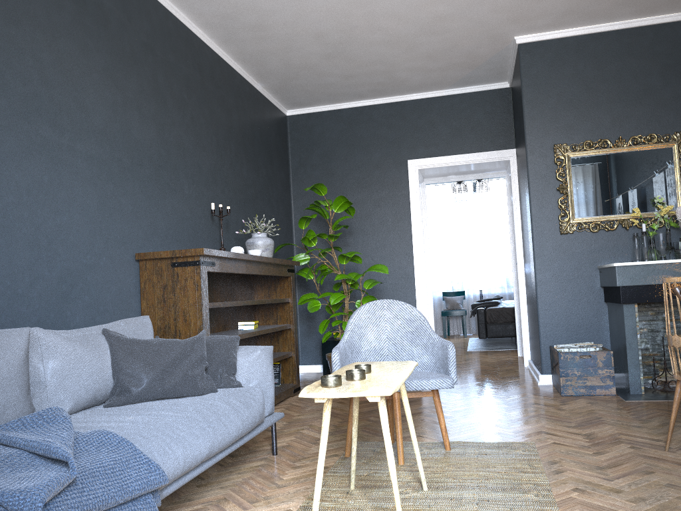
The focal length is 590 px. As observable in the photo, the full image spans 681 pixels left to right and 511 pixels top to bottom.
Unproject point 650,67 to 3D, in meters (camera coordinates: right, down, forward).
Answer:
(2.57, -1.64, 4.90)

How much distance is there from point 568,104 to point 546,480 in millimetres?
3549

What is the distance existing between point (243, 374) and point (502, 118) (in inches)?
174

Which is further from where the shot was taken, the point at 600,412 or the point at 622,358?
the point at 622,358

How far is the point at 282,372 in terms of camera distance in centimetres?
526

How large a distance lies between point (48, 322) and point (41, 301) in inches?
4.3

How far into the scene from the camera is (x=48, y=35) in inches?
117

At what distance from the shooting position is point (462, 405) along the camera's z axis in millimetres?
4280

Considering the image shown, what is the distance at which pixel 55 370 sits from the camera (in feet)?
7.84

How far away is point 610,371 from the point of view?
4340 millimetres

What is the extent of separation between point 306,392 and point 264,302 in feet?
8.94

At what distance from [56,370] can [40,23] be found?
1739mm

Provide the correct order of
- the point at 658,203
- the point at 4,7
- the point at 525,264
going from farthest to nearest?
the point at 525,264 > the point at 658,203 > the point at 4,7

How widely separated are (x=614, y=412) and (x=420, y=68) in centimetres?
359

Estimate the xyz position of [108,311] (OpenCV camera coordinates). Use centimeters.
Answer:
(-130, 26, 330)

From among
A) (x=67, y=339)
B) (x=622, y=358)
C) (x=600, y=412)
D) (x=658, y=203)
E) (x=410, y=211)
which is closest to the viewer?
(x=67, y=339)

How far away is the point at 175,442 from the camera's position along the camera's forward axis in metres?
2.13

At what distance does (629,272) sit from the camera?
14.2 feet

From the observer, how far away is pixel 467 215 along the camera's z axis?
10749 mm

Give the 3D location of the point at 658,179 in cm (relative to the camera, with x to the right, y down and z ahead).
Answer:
(260, -70, 483)

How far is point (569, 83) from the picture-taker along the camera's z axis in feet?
16.5

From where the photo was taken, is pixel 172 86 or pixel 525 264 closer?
pixel 172 86

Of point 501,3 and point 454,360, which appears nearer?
point 454,360
